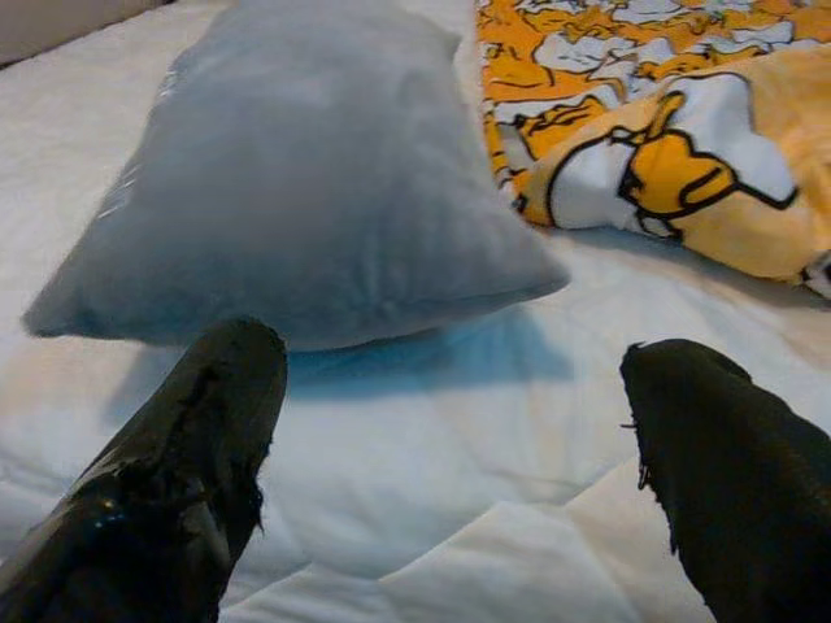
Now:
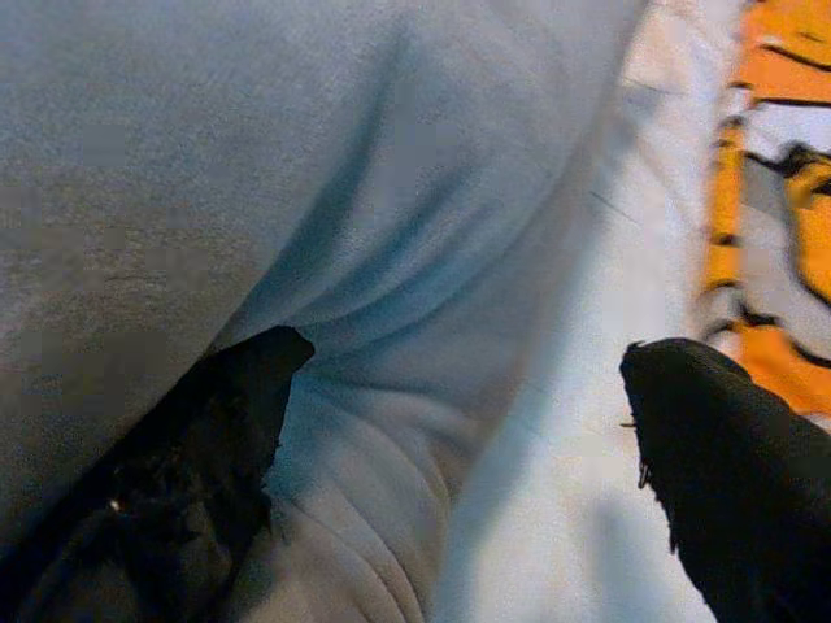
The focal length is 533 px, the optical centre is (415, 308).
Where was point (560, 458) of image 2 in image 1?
hidden
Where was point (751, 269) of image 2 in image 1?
[512, 159]
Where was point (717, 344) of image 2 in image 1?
[504, 186]
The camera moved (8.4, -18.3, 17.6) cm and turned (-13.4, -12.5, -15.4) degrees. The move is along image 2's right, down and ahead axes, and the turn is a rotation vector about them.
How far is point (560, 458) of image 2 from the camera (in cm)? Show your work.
In image 1: hidden, so can't triangulate
Estimated depth ≈ 19.7 cm
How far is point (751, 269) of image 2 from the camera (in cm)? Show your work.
In image 1: (512, 159)
Lens distortion: small
Without the rotation = (512, 159) rotated by (13.4, 12.5, 15.4) degrees = (718, 51)
Disparity in y = 51 - 269 = -218 px
Pixels from centre = 51 - 308 = -257 px
Depth = (focal length * move down - pixels from centre * move ahead) / disparity = (533 * (-18.3) - (-257) * 17.6) / (-218) = (-9753.9 - (-4523.2)) / (-218) = -5230.7 / (-218) = 24.0 cm
